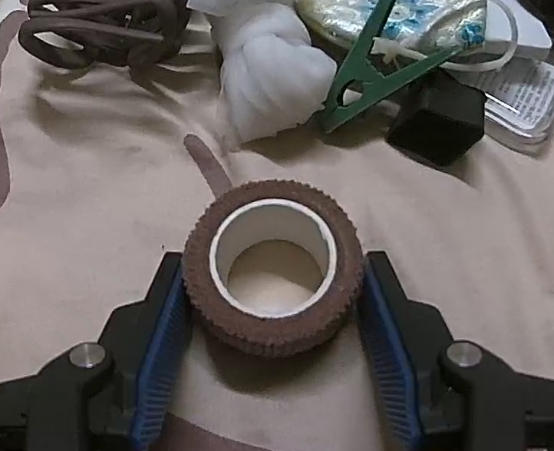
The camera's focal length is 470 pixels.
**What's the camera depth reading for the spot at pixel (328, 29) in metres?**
0.152 metres

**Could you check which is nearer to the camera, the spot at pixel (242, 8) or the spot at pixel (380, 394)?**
the spot at pixel (380, 394)

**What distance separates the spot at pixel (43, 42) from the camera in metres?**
0.141 metres

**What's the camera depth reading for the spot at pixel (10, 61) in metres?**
0.160 metres

